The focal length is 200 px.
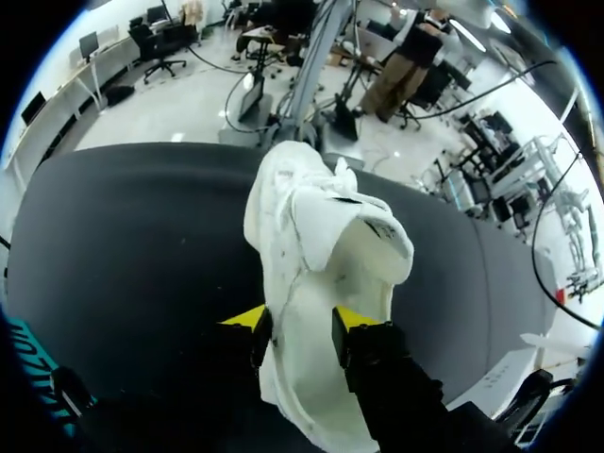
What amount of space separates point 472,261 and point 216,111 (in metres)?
1.867

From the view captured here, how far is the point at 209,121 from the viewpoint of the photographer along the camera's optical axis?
4.267 feet

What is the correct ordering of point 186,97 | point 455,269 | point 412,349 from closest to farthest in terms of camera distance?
point 412,349 → point 455,269 → point 186,97

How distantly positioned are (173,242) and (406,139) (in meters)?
2.359

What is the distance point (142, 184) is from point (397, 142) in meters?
2.134

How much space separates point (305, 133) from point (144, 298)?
1.038 meters

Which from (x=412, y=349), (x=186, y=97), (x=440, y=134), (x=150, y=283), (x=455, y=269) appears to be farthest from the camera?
(x=440, y=134)

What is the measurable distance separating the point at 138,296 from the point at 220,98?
6.391 feet

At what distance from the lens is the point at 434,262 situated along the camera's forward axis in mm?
262

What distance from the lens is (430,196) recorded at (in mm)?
328

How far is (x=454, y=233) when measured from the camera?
307mm

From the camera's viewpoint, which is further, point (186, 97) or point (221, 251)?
point (186, 97)

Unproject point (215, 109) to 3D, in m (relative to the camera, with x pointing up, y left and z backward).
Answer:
(1.050, 0.748, -1.372)

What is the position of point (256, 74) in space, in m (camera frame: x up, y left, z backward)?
(0.974, 0.285, -0.926)

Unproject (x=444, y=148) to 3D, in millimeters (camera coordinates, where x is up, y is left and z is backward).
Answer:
(1188, -2031, -2144)

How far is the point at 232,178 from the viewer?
0.234 m

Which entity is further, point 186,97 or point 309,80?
point 186,97

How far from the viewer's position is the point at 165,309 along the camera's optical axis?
6.14 inches

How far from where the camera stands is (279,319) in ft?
0.403

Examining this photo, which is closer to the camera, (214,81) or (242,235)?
(242,235)

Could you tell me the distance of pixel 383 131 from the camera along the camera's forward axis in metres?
1.767

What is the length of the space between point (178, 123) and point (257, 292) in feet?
5.616

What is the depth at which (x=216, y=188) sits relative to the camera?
0.734ft
